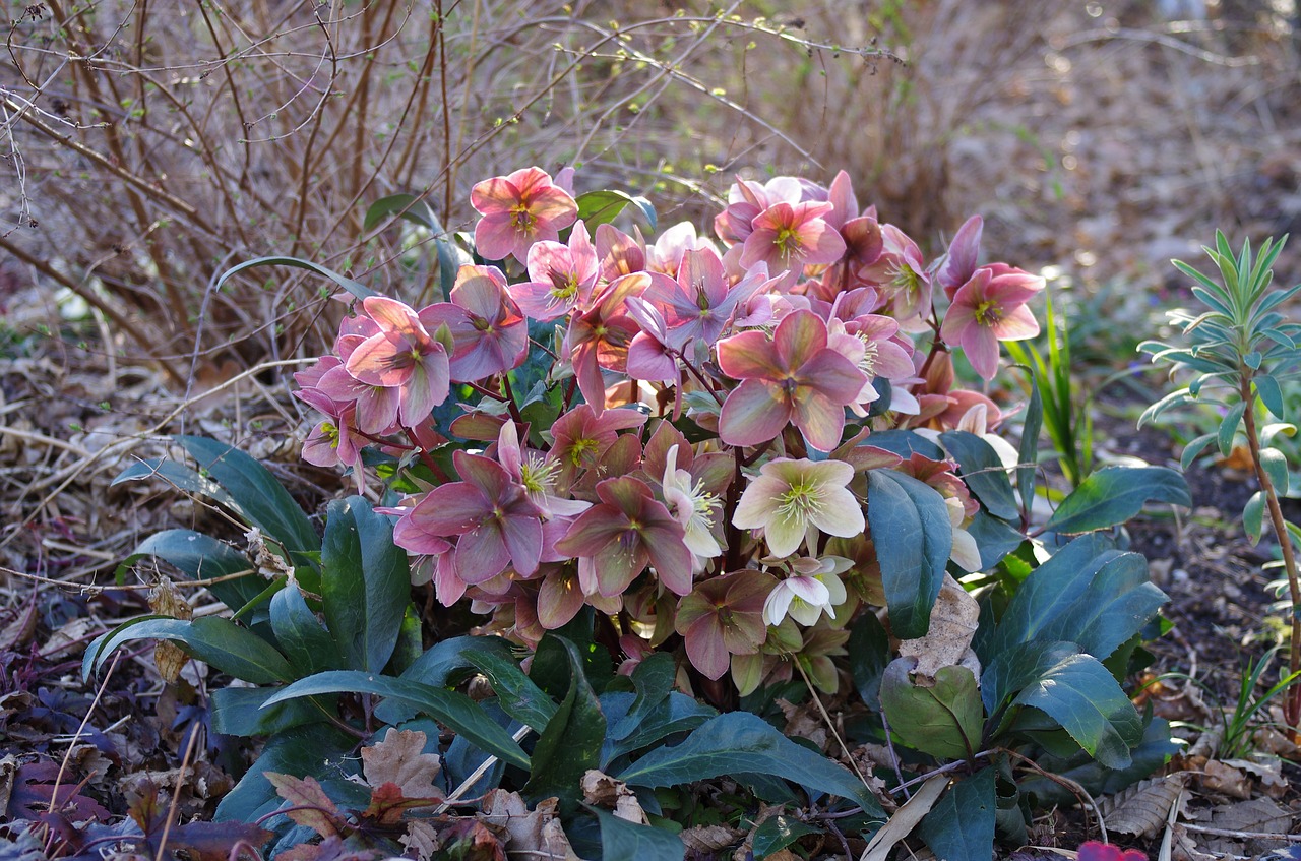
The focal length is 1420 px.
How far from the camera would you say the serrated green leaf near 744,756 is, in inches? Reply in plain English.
The range from the camera to the serrated green leaf near 744,756 is 29.8 in.

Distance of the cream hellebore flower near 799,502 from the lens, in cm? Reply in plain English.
The z-distance from the camera to the cream hellebore flower near 799,502 is 75.8 cm.

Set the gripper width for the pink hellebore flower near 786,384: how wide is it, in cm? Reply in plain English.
The true width of the pink hellebore flower near 786,384 is 6.9 cm.

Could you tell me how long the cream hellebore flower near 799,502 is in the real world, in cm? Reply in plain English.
Based on the photo, the length of the cream hellebore flower near 799,502 is estimated at 6.6 cm.

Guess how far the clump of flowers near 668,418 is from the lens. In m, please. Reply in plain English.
Measured from the camera, the clump of flowers near 668,418 is 0.821 m away.

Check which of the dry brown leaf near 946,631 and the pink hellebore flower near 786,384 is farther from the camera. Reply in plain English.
Of the dry brown leaf near 946,631 and the pink hellebore flower near 786,384, the one with the larger depth is the dry brown leaf.

